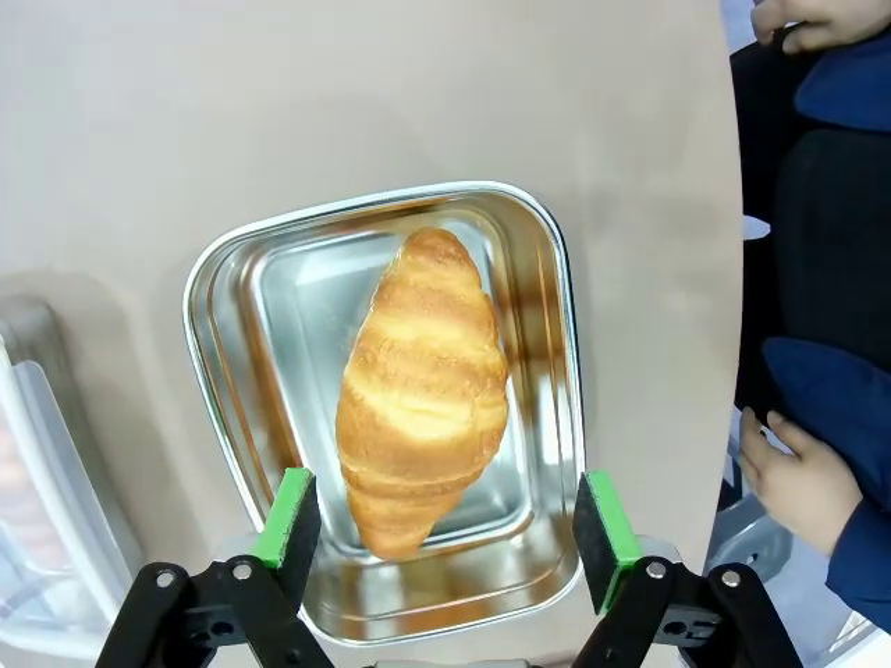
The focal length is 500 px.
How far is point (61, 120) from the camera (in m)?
0.166
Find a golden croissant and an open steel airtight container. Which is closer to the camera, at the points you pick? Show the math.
Golden croissant: at (422, 390), depth ≈ 17.6 cm
Open steel airtight container: at (272, 326), depth ≈ 20.5 cm
Depths: 17.6 < 20.5
Closer to the camera: golden croissant
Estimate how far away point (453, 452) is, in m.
0.184
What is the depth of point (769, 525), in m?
0.938
